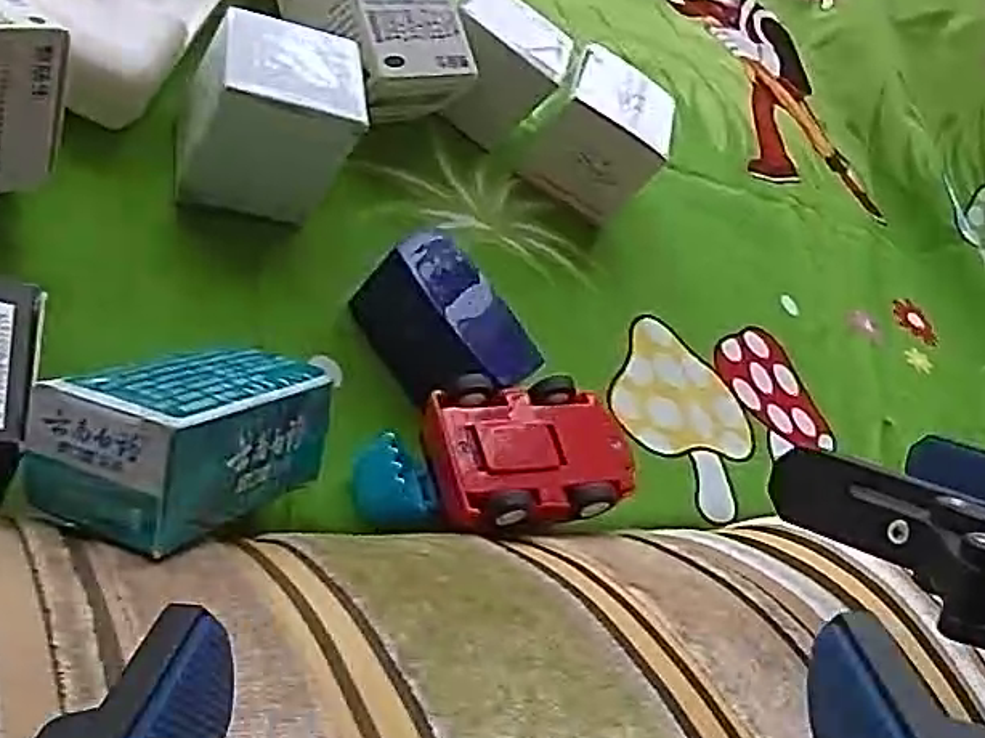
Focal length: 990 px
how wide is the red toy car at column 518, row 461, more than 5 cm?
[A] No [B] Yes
A
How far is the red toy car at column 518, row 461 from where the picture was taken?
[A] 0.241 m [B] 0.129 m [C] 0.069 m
A
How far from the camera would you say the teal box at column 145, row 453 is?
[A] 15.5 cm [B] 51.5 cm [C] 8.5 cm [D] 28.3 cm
A
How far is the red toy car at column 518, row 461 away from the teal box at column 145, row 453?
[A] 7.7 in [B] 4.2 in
B
